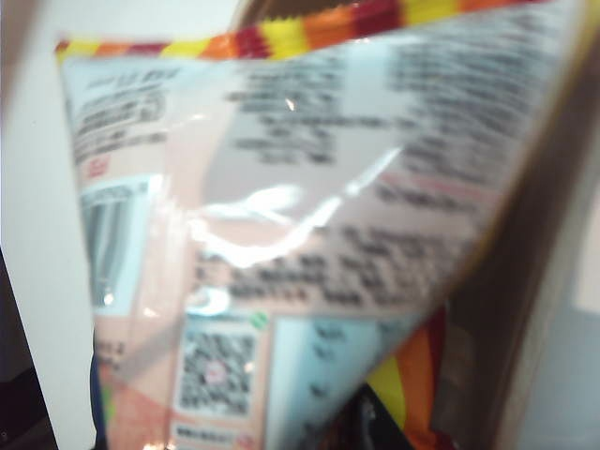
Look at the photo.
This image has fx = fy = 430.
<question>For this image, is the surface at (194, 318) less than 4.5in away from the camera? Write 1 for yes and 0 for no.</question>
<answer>1</answer>
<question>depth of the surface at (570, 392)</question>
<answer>14.4cm</answer>
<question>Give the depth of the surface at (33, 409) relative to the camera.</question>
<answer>137.6cm</answer>
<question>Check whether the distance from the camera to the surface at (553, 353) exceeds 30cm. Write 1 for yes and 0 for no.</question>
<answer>0</answer>
